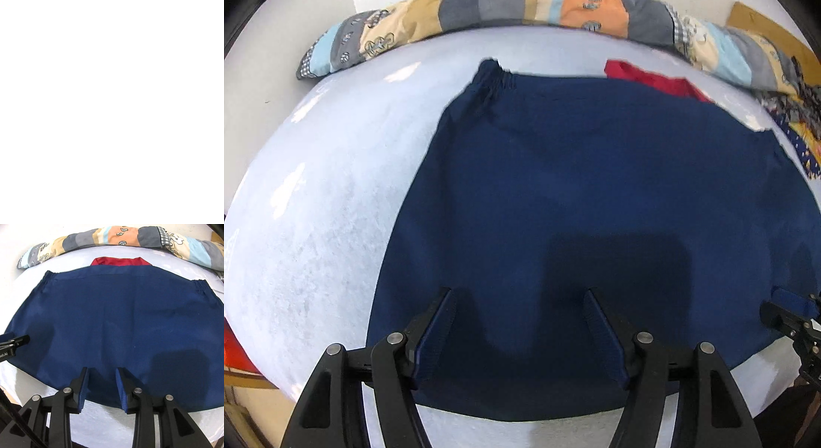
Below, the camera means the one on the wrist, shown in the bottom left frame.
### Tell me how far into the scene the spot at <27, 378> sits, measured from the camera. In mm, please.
approx. 135 mm

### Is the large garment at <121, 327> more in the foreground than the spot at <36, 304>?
yes

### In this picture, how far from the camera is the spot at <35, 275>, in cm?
approx. 42.1 cm

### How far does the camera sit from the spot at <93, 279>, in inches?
approx. 8.6 in

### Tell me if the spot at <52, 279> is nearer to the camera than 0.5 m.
yes

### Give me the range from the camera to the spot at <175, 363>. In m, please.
approx. 0.114 m

